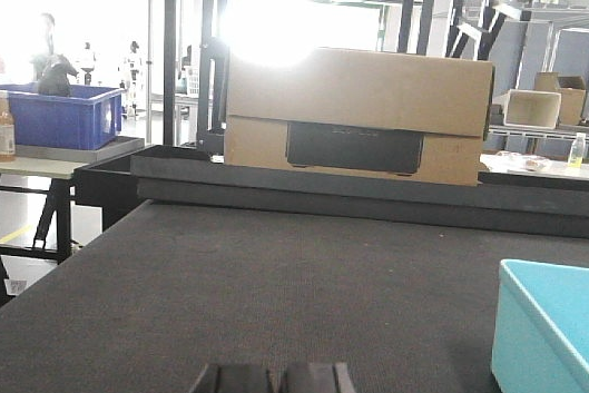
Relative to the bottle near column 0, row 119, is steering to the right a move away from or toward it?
away from
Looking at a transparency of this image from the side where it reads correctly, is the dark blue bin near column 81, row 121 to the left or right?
left
